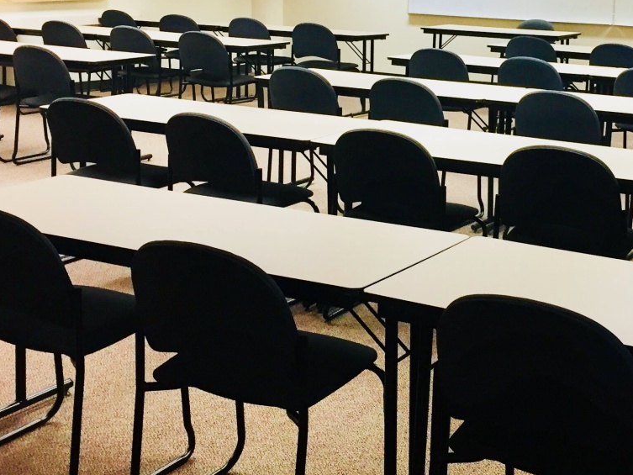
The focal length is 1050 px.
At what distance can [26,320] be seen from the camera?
3.15 m

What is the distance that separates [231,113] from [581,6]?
6989mm

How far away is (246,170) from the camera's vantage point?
447cm

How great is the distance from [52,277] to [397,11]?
10.3 meters

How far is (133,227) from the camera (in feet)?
10.5

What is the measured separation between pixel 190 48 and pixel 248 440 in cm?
631

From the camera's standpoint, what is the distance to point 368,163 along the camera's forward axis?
13.9ft

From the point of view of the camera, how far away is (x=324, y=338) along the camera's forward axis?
2967mm

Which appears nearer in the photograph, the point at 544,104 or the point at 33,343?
the point at 33,343

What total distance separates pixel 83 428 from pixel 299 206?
3021 mm

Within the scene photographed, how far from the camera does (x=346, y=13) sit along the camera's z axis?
509 inches

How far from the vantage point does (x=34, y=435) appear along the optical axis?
141 inches

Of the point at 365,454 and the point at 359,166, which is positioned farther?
the point at 359,166

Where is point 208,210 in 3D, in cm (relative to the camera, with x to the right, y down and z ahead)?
(-34, -9, 339)

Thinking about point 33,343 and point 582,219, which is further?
point 582,219

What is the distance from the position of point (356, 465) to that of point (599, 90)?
550 cm

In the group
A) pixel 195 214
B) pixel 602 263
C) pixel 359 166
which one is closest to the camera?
pixel 602 263

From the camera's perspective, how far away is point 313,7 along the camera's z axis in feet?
43.3

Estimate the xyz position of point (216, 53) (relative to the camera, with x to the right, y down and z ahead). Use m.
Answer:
(-0.86, -1.59, 9.09)

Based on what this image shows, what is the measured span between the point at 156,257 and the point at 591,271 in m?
1.10

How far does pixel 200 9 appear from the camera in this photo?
511 inches

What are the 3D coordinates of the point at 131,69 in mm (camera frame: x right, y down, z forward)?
(-1643, -1513, 9521)

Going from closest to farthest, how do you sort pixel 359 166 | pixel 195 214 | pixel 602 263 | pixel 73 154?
pixel 602 263 → pixel 195 214 → pixel 359 166 → pixel 73 154
